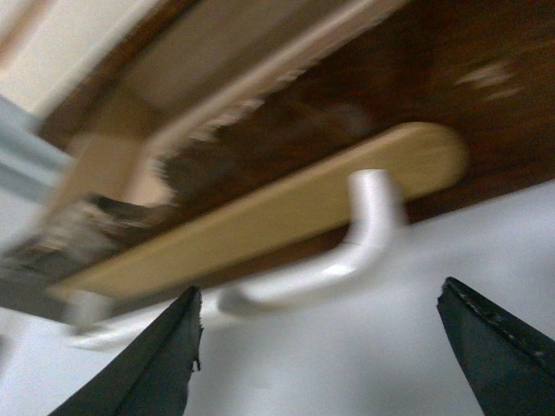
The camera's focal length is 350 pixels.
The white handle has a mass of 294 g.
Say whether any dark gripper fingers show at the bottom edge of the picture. Yes, two of them.
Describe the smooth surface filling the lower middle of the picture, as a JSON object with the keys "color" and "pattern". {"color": "pale grey", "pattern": "plain"}
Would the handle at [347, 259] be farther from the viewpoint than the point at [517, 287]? No.
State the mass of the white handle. The white handle has a mass of 294 g.
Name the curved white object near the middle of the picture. A white handle.
